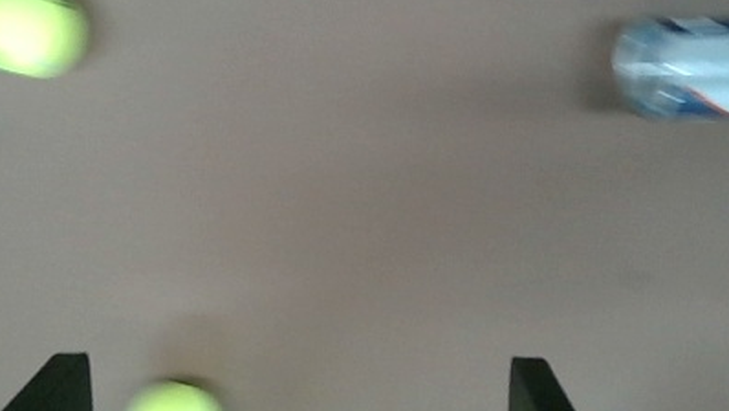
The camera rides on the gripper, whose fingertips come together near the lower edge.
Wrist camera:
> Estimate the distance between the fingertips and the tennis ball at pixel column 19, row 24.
~0.388 m
